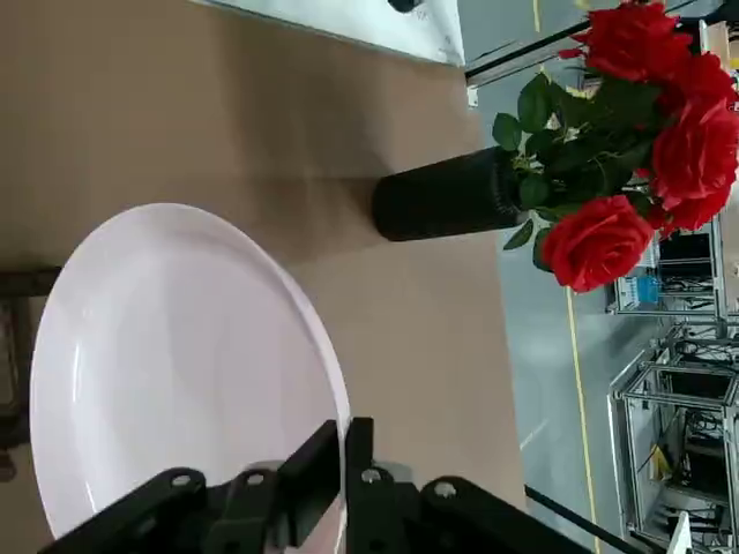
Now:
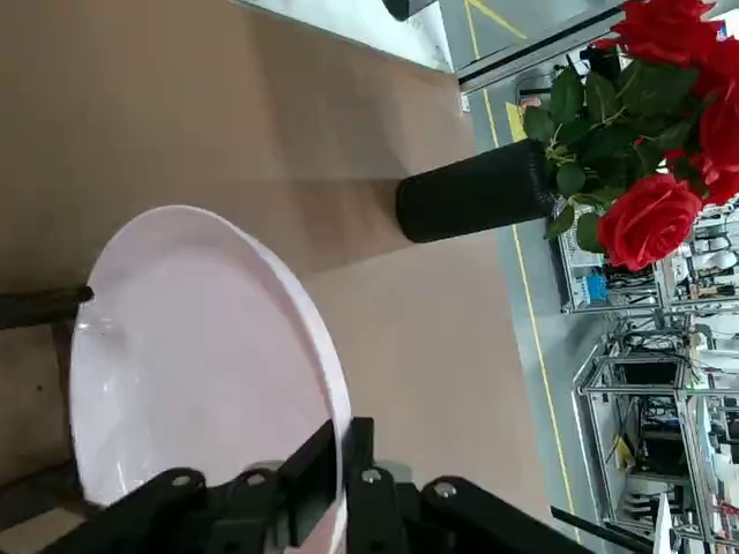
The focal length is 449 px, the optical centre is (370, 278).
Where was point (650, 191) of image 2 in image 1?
[598, 212]
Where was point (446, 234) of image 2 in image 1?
[417, 236]
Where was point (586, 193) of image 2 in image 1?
[549, 207]
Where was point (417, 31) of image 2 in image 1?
[423, 22]
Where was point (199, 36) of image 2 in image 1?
[160, 39]
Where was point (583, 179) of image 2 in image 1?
[547, 192]
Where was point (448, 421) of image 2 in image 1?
[410, 418]
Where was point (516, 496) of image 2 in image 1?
hidden
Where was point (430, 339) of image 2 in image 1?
[398, 337]
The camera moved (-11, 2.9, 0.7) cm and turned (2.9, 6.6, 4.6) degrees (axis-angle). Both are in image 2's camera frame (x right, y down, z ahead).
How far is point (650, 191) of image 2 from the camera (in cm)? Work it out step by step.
Match in image 1: (598, 212)
Lens distortion: small
With the camera's turn undone = (598, 212) rotated by (-2.9, -6.6, -4.6) degrees = (530, 223)
Disparity in x = 530 - 650 = -120 px
Pixels from centre = 530 - 370 = 160 px
Depth = (focal length × move right - pixels from centre × move ahead) / disparity = (449 × (-11) - 160 × 0.7) / (-120) = (-4939 - 112) / (-120) = -5051 / (-120) = 42.1 cm
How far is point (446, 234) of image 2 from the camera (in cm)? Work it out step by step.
Match in image 1: (417, 236)
Lens distortion: small
With the camera's turn undone = (417, 236) rotated by (-2.9, -6.6, -4.6) degrees = (363, 257)
Disparity in x = 363 - 446 = -83 px
Pixels from centre = 363 - 370 = -7 px
Depth = (focal length × move right - pixels from centre × move ahead) / disparity = (449 × (-11) - (-7) × 0.7) / (-83) = (-4939 - (-4.9)) / (-83) = -4934.1 / (-83) = 59.4 cm
